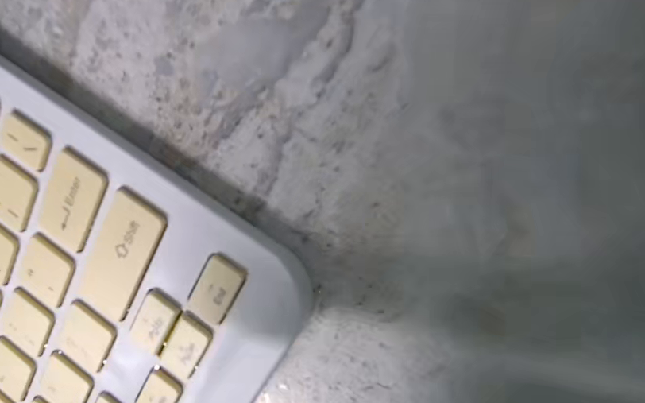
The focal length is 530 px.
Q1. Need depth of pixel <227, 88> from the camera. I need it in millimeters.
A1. 119 millimeters

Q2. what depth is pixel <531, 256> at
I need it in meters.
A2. 0.117 meters

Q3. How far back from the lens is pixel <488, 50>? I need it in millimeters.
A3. 111 millimeters

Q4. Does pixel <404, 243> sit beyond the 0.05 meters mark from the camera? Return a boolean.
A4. true

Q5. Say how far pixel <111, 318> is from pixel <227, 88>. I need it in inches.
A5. 2.4 inches

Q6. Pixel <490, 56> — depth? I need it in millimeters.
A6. 111 millimeters

